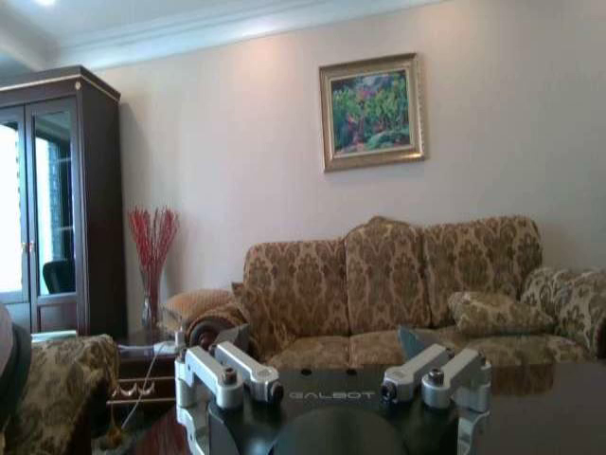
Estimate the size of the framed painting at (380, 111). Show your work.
True size ≈ 78.8 cm
Endpoints: (322, 116), (422, 108)
Size in the image = √((422 − 322)² + (116 − 108)²) = 100 px
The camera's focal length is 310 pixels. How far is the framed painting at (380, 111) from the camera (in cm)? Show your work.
Depth = focal length × true size / size in the image = 310 × 78.8 / 100 = 244.3 cm
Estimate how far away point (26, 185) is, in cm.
232.8
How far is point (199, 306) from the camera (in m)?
2.034
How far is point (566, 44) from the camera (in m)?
2.307
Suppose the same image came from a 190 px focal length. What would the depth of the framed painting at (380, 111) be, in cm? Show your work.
Depth = focal length × true size / size in the image = 190 × 78.8 / 100 = 149.7 cm
